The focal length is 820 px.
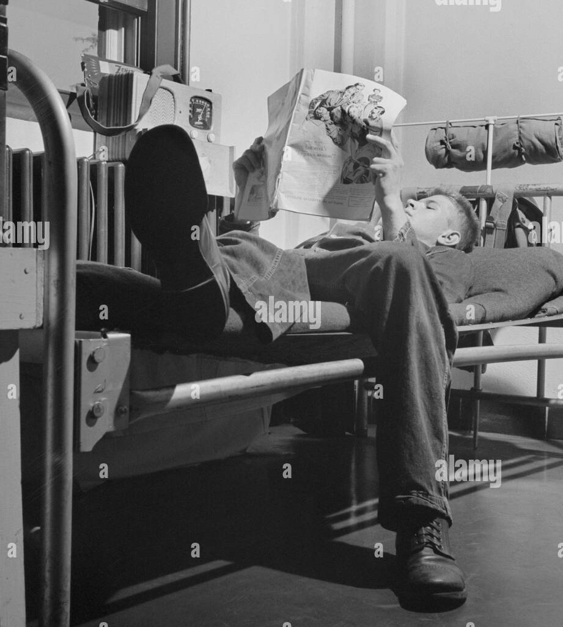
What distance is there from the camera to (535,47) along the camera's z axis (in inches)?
105

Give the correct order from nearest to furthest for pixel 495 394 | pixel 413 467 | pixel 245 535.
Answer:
pixel 413 467 → pixel 245 535 → pixel 495 394

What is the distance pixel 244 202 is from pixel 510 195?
92 centimetres

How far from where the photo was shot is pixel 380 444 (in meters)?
1.31

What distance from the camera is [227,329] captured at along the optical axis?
115cm

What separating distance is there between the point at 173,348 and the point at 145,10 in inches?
61.3

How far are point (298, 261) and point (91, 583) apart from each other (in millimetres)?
612

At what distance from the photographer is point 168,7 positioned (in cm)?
245

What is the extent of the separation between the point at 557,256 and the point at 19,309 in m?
1.60

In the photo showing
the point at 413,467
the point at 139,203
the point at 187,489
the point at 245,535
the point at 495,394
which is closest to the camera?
the point at 139,203

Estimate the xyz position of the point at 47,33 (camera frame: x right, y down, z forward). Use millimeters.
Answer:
(-597, -717, 2128)

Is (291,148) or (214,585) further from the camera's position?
(291,148)

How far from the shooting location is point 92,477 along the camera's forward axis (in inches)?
70.9

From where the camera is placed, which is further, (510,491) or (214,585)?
(510,491)

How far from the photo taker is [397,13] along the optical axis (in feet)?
9.60

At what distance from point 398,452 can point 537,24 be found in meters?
1.91

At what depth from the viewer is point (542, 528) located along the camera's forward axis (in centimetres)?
164

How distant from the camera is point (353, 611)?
117 centimetres

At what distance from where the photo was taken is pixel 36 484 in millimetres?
1334

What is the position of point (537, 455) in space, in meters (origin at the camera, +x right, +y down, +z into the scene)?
(0.76, 0.42, 2.40)

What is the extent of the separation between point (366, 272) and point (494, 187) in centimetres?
118

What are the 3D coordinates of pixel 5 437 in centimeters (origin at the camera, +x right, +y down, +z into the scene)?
(-31, 14, 92)

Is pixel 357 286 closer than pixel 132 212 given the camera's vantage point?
No
